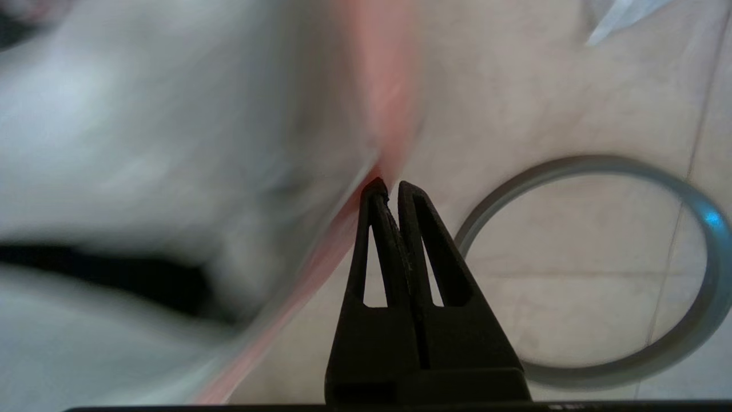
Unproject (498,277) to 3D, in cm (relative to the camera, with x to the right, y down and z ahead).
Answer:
(13.2, 7.2, 37.1)

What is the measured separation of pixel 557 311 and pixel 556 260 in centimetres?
6.0

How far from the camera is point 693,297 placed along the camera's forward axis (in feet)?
1.143

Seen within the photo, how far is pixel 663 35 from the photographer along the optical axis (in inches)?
10.83

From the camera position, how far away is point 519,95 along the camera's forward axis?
0.305 meters

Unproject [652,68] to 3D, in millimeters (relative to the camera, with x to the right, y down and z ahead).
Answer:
(222, -107, 284)

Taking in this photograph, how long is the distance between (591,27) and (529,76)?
5.3 centimetres

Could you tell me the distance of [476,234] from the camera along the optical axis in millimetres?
357

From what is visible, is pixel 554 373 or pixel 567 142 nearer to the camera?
pixel 567 142

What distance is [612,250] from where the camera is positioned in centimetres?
34.4

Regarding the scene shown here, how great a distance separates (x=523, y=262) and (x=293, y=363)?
296 mm

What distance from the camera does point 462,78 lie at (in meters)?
0.307

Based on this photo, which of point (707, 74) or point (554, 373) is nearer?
point (707, 74)

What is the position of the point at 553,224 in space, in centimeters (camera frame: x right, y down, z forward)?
(17.4, 1.7, 34.2)

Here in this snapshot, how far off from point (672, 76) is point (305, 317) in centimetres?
41.1

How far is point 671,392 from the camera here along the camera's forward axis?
395 millimetres

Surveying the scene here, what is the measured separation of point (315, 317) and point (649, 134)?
1.202 feet

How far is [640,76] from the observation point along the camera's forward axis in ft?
0.942

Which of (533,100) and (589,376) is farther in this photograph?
(589,376)

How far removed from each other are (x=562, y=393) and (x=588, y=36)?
36.7 centimetres

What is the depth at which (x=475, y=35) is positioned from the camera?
293 millimetres
